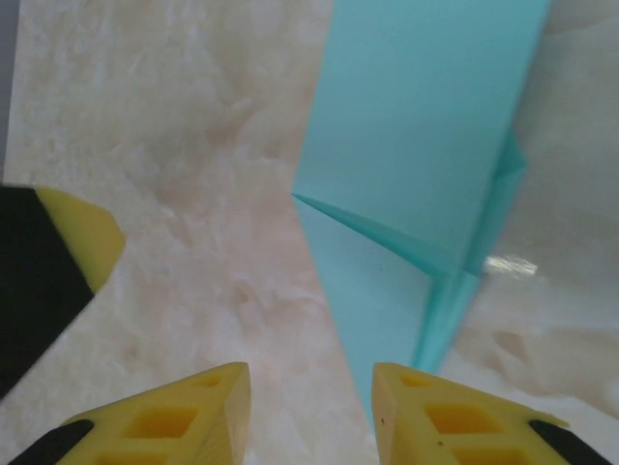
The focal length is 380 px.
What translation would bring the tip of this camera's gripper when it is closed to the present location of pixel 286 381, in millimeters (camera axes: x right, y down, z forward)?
(-12, 37, 97)

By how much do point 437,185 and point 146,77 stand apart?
0.215 meters

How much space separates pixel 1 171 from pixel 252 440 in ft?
1.283

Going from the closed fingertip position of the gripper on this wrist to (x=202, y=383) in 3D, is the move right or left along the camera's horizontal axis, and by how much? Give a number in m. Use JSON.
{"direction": "left", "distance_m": 0.023}

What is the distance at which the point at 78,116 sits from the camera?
1.013ft

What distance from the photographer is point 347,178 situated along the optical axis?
0.574 feet

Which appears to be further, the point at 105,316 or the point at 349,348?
the point at 105,316

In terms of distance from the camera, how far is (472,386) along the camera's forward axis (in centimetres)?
14.4

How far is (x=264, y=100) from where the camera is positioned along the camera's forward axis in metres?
0.203

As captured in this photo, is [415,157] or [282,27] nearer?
[415,157]

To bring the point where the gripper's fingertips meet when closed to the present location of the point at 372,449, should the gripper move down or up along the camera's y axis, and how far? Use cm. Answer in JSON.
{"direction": "down", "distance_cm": 5.7}

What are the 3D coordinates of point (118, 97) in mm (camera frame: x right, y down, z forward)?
(-141, -102, 278)

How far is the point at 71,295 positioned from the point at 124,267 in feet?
0.608

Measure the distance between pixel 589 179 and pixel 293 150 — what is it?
0.124 meters

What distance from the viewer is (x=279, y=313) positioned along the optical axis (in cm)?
19.4

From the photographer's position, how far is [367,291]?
0.168 metres

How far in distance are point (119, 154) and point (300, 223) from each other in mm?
168

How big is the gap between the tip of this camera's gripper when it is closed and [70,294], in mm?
65

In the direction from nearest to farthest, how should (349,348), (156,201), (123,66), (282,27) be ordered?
(349,348)
(282,27)
(156,201)
(123,66)

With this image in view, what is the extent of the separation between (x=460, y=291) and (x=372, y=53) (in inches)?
4.32

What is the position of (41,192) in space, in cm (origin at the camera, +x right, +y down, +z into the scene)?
(-6.8, -1.1, 9.5)

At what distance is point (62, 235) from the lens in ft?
0.319

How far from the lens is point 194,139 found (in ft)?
0.760

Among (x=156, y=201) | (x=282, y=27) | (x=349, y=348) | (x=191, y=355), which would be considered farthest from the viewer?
(x=156, y=201)

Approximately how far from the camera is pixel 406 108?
0.528 feet

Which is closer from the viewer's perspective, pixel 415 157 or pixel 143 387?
pixel 415 157

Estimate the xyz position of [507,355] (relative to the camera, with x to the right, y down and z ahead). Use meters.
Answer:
(0.072, 0.043, 0.138)
